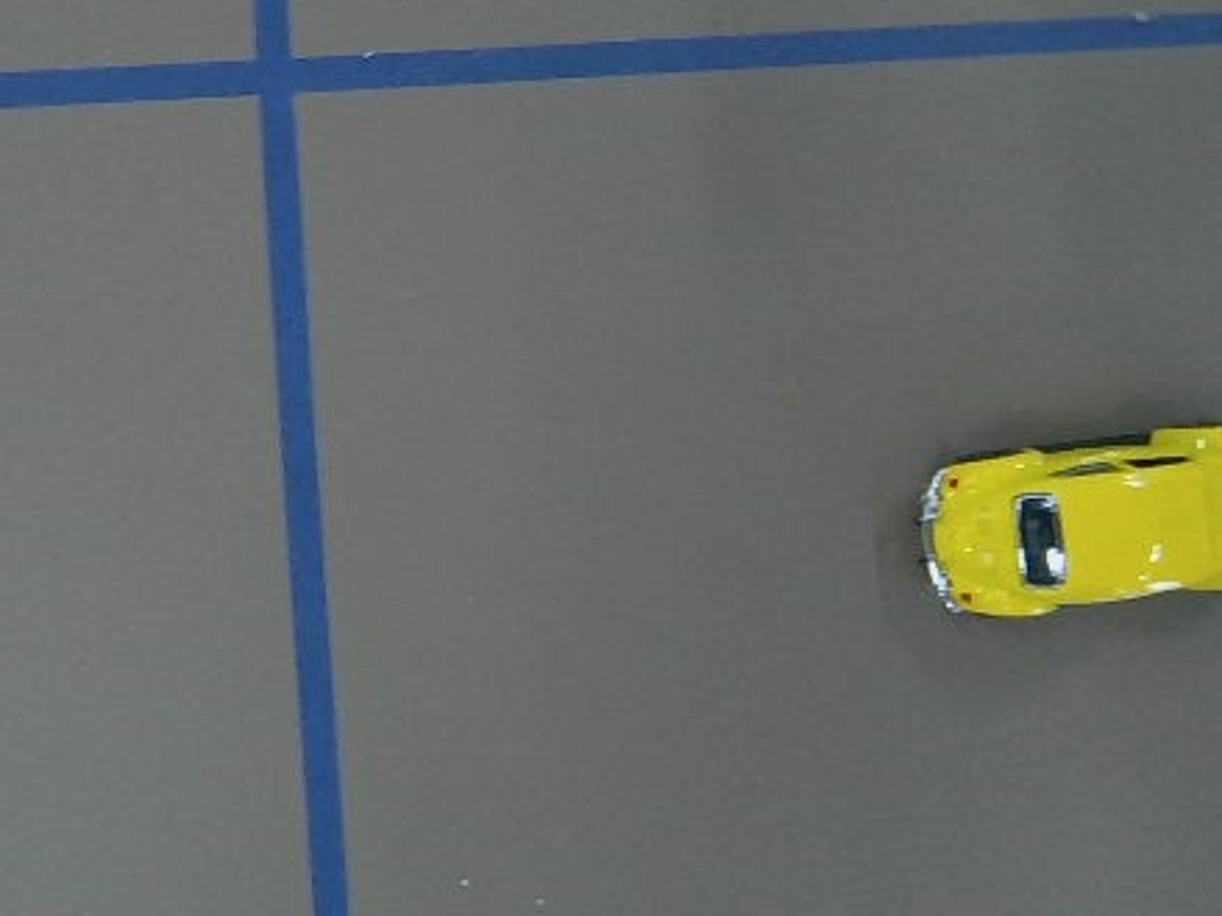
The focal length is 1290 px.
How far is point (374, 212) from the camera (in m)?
0.369
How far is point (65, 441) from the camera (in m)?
0.359
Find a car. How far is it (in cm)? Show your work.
Pixel: (1045, 527)
Endpoints: (1089, 440), (1111, 600)
Span in pixels = √((1111 - 1089)² + (600 - 440)²) = 162 px
True span ≈ 4.7 cm
Depth = focal length × true span / span in pixels = 1290 × 4.7 / 162 = 37.4 cm
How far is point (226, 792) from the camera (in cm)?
36.2
